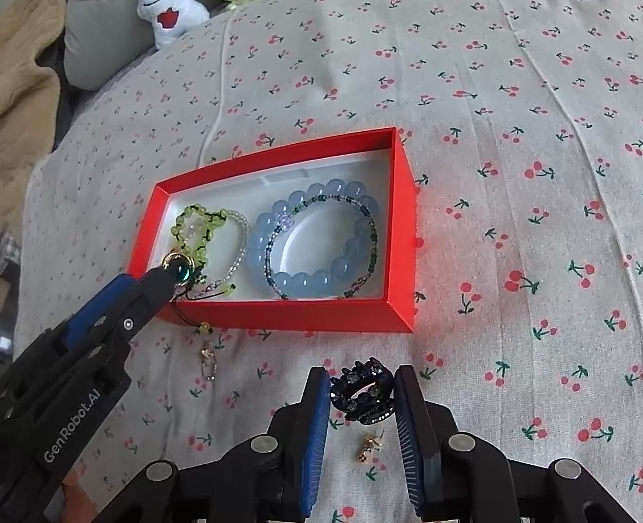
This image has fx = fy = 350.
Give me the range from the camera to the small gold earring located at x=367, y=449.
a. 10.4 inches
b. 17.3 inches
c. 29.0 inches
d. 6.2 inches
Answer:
d. 6.2 inches
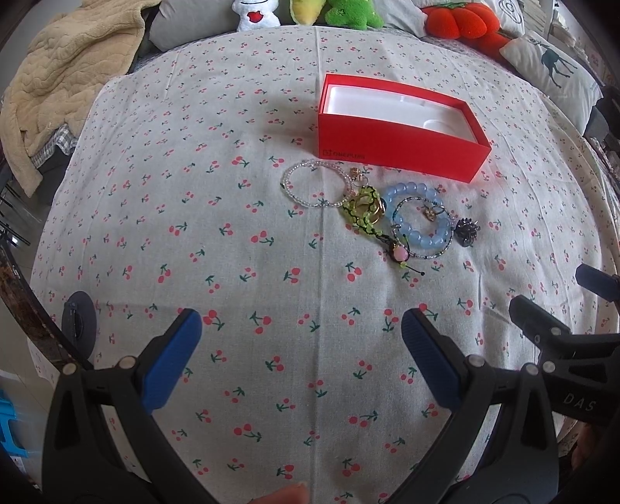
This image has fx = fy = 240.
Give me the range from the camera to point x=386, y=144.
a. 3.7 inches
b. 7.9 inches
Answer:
b. 7.9 inches
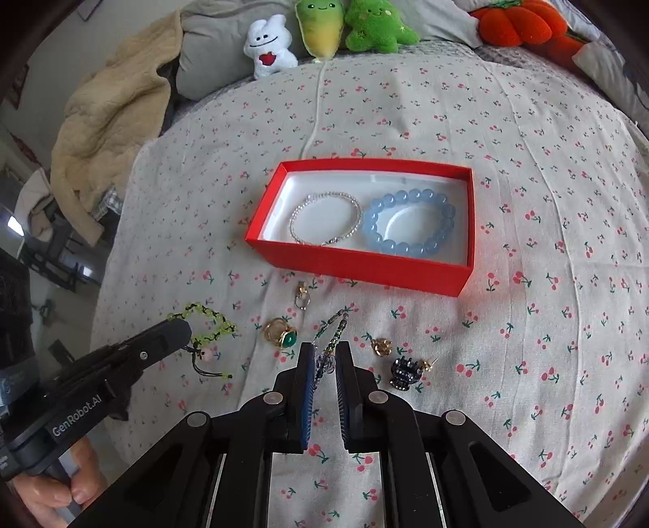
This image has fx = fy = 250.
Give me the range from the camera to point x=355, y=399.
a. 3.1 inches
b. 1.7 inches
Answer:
a. 3.1 inches
